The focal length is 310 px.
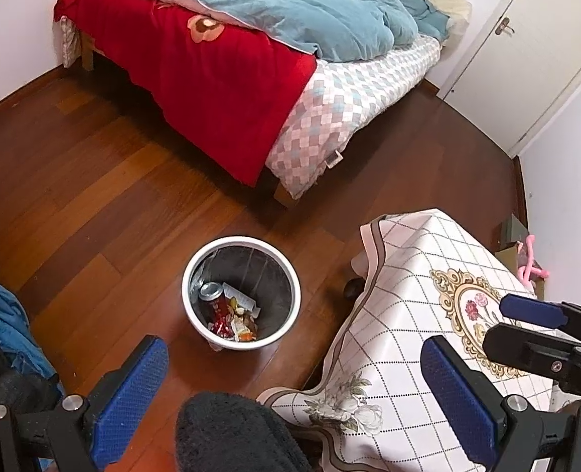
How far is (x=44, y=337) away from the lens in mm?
625

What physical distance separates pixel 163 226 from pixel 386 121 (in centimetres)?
141.6

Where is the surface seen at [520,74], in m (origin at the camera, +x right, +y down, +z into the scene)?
(1.858, -1.344, 1.731)

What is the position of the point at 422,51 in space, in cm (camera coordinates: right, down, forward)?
(75.3, -107.5, 143.2)

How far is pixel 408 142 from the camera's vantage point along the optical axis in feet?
5.434

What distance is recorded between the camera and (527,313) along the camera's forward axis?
0.570ft

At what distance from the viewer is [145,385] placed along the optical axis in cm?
8.6

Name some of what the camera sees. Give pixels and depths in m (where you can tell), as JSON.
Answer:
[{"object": "bed", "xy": [240, 58], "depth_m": 0.763}, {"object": "red blanket", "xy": [210, 68], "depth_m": 0.807}, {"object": "white door", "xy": [536, 38]}, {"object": "bin", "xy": [285, 276], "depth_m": 0.675}, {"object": "wood floor", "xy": [90, 203], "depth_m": 0.884}, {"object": "blue quilt", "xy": [300, 3], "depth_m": 0.753}]

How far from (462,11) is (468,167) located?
1.249 m

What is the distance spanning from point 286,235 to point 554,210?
1.628 m

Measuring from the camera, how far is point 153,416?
0.635 meters

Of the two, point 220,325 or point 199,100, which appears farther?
point 199,100

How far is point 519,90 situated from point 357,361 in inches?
104.44

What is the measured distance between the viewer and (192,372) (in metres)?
0.732

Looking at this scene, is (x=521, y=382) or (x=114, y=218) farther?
(x=114, y=218)

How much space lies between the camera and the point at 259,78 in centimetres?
76.9

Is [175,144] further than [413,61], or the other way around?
[413,61]

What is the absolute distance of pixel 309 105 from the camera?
0.755m
